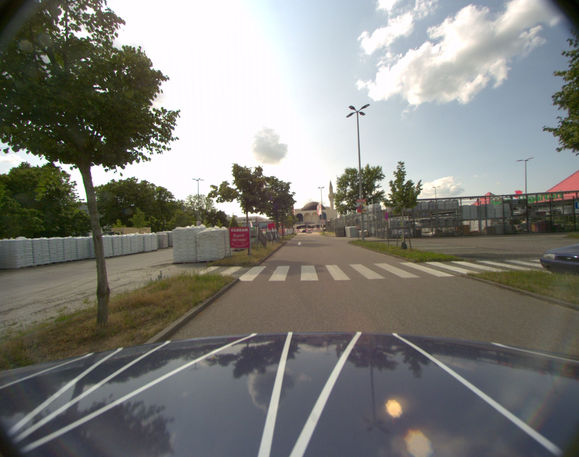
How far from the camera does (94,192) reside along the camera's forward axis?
6990cm

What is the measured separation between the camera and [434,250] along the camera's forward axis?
12.7 metres

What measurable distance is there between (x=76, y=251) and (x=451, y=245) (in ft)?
93.8

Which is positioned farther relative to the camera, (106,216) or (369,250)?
(106,216)

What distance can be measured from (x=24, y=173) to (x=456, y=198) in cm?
8067

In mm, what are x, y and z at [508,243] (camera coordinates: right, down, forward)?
(16318, 978, 15246)

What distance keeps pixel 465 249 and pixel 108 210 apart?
86.3 meters

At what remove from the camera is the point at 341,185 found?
72.1m

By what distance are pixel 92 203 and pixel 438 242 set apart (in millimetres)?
98251

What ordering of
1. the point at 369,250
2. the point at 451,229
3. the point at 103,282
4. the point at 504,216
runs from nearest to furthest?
the point at 103,282
the point at 369,250
the point at 504,216
the point at 451,229

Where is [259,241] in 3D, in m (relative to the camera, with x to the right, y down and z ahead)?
(-2.40, 0.85, 15.74)

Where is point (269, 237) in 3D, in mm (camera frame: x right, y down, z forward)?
(-1826, 583, 17925)

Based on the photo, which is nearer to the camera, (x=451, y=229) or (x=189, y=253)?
(x=189, y=253)

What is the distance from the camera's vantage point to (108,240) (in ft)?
54.9

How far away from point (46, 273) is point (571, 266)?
21.3 meters

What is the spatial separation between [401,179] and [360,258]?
478 cm

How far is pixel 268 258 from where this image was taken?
11.9 metres

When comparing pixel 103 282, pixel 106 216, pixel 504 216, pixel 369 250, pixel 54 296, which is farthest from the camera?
pixel 106 216

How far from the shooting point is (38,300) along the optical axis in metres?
5.92

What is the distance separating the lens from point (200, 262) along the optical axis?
33.2ft

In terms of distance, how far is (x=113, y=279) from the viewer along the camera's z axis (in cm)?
820

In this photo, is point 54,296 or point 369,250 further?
point 369,250

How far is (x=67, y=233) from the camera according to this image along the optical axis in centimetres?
5419
